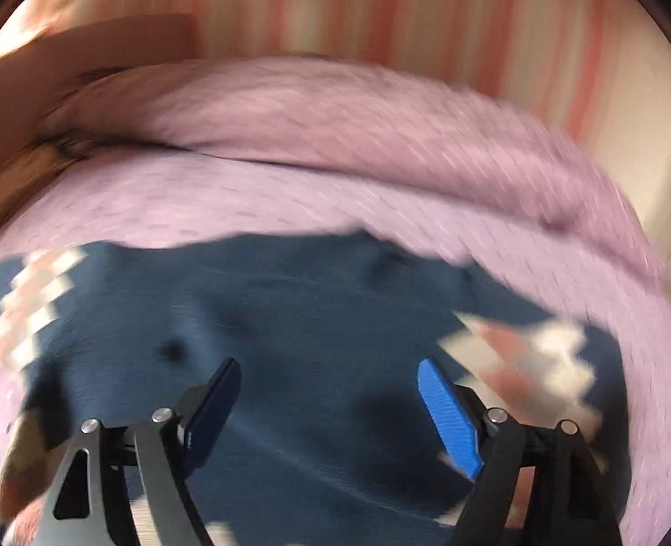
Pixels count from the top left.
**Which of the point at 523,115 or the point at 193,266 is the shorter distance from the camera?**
point at 193,266

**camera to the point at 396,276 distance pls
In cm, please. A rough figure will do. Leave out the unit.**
25

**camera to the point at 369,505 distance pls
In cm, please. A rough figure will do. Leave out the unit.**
12

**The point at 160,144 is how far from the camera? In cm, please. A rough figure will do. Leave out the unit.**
46

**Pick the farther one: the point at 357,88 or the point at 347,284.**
point at 357,88

